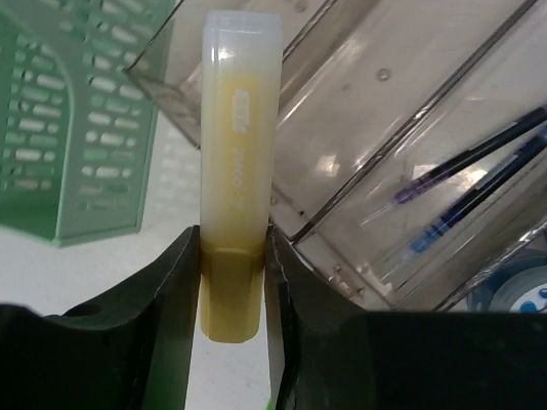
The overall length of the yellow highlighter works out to 10.8 cm.
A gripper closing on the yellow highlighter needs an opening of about 2.1 cm.
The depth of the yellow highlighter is 11.0 cm.
